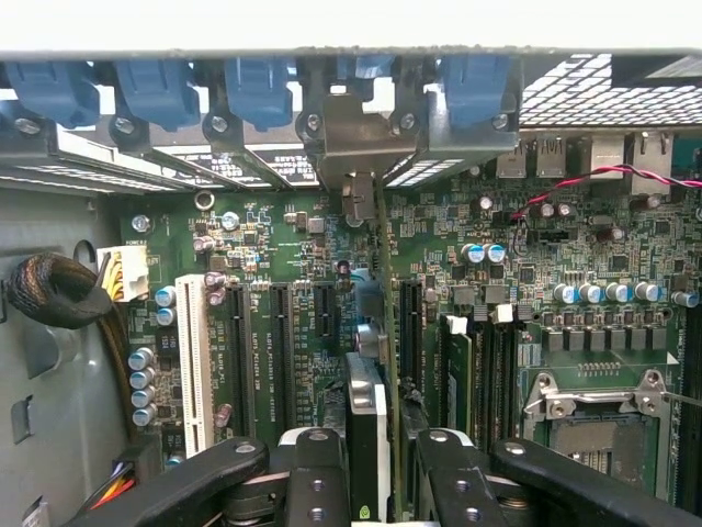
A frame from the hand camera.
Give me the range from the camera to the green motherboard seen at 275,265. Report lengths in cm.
~20.6 cm
